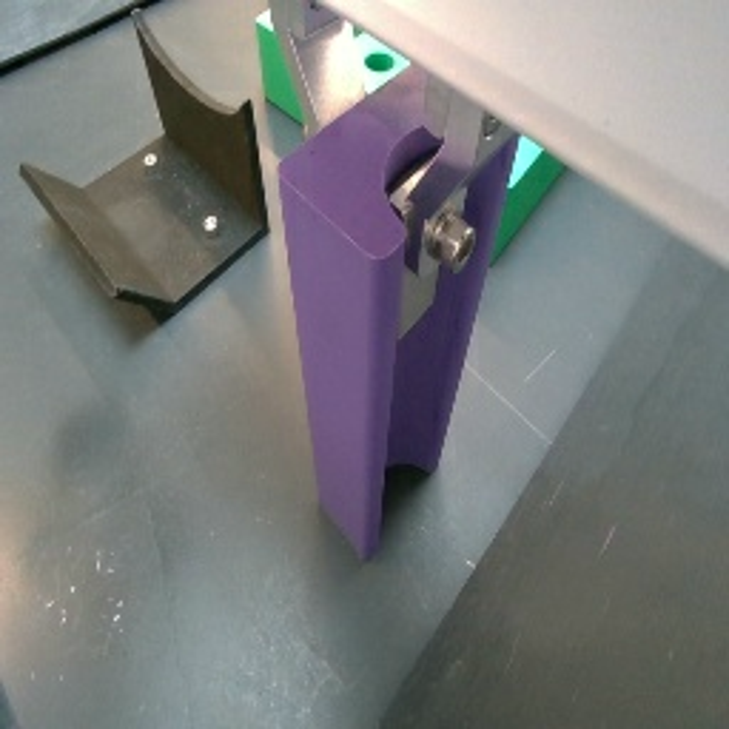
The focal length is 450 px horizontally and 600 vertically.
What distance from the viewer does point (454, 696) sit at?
0.167 m

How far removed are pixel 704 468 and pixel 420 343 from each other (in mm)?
115

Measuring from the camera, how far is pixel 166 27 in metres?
0.440

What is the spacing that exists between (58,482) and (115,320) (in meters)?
0.082

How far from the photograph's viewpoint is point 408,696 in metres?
0.180

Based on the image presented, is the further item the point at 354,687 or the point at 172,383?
the point at 172,383

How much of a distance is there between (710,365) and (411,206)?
0.574 ft

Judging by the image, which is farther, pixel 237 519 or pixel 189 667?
pixel 237 519

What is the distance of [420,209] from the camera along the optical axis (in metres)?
0.118

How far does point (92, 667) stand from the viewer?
0.194m

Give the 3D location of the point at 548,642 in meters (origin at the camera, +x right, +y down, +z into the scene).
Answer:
(0.069, 0.075, 0.159)

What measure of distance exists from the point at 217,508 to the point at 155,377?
76mm

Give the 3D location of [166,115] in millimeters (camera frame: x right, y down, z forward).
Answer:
(-142, -141, 331)

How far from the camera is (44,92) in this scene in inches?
15.22

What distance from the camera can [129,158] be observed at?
0.336 m

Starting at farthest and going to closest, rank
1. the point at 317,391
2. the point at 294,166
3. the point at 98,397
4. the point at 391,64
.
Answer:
the point at 391,64 → the point at 98,397 → the point at 317,391 → the point at 294,166

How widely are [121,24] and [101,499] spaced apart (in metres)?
0.389

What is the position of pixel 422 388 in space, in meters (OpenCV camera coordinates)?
(0.031, 0.009, 0.209)

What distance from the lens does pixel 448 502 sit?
0.748ft

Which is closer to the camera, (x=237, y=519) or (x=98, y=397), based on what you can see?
(x=237, y=519)

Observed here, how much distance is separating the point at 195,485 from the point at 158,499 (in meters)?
0.019

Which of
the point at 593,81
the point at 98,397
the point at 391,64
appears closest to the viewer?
the point at 593,81

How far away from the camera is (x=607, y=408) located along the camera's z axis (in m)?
0.226
